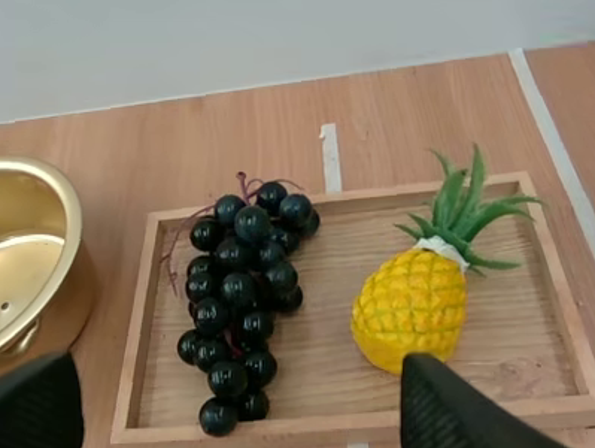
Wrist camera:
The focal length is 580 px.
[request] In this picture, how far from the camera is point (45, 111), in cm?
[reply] 52 cm
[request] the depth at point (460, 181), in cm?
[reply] 32 cm
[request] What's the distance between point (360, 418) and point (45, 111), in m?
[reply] 0.40 m
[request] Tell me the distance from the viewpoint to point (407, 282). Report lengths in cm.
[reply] 29 cm
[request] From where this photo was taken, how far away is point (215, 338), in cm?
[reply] 32 cm
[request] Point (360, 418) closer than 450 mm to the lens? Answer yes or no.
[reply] yes
